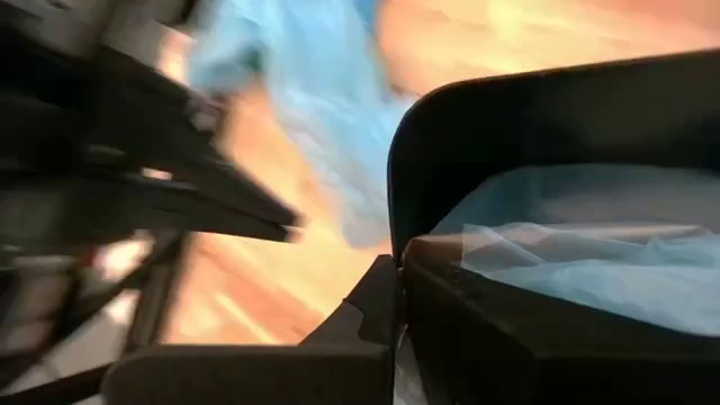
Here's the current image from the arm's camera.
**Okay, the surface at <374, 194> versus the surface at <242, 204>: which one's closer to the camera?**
the surface at <242, 204>

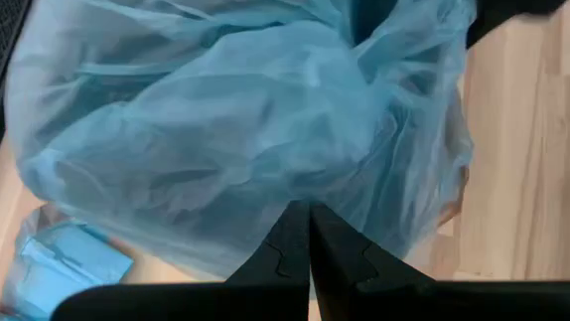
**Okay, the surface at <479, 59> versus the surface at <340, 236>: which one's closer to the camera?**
the surface at <340, 236>

